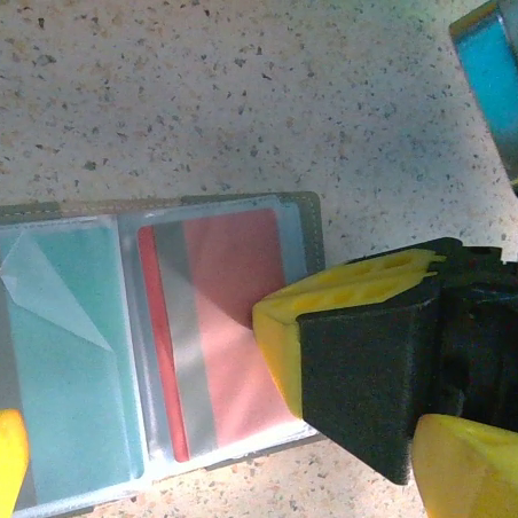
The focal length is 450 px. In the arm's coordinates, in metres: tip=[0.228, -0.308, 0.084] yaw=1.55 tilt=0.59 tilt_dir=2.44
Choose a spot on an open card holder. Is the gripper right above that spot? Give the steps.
Open card holder: pixel (124, 344)
Spot straight below the gripper: (145, 370)
Offset right in the image ≈ -0.007 m
Offset up in the image ≈ 0.010 m
Image right, in the arm's axes = (cos(yaw), sin(yaw)) = (cos(1.55), sin(1.55)) = (0.021, 1.000)
Image up, in the arm's axes = (-sin(yaw), cos(yaw)) = (-1.000, 0.021)
Move = offset right × image right + offset up × image up = -0.007 × (0.021, 1.000) + 0.010 × (-1.000, 0.021) = (-0.010, -0.007) m
Goal = tip + move = (0.228, -0.308) + (-0.010, -0.007) = (0.218, -0.315) m
Distance to move = √((-0.010)² + (-0.007)²) = 0.012 m
Lined up (within 0.02 m)? 0.012 < 0.02, so yes
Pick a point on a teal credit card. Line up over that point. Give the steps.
Teal credit card: pixel (64, 378)
Spot straight below the gripper: (145, 370)
Offset right in the image ≈ -0.027 m
Offset up in the image ≈ -0.001 m
Image right, in the arm's axes = (cos(yaw), sin(yaw)) = (cos(1.55), sin(1.55)) = (0.021, 1.000)
Image up, in the arm's axes = (-sin(yaw), cos(yaw)) = (-1.000, 0.021)
Move = offset right × image right + offset up × image up = -0.027 × (0.021, 1.000) + (-0.001) × (-1.000, 0.021) = (0.000, -0.027) m
Goal = tip + move = (0.228, -0.308) + (0.000, -0.027) = (0.228, -0.335) m
Distance to move = √(0.000² + (-0.027)²) = 0.027 m
Lined up before the move (within 0.02 m)? 0.027 ≥ 0.02, so no
